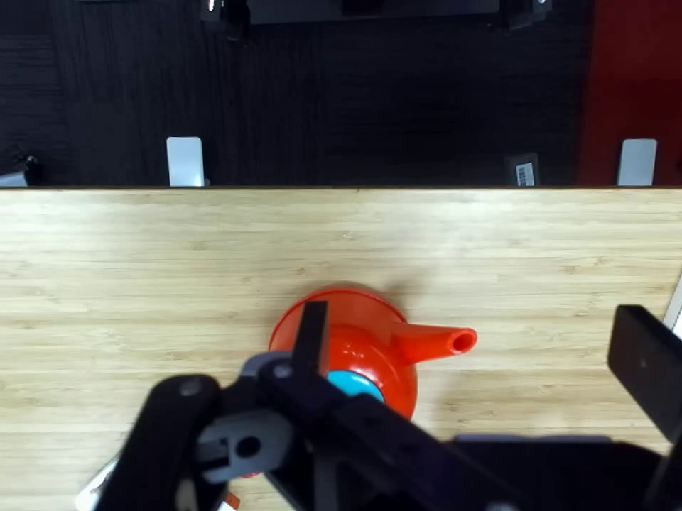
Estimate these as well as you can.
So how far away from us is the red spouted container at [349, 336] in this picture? ~0.33 meters
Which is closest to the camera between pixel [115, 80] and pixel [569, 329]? pixel [569, 329]
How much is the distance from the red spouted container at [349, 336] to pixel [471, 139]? ~1.01 meters
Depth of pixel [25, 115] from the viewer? ~1.27 meters
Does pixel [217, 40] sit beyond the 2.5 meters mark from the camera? no
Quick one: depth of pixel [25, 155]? ~1.29 meters
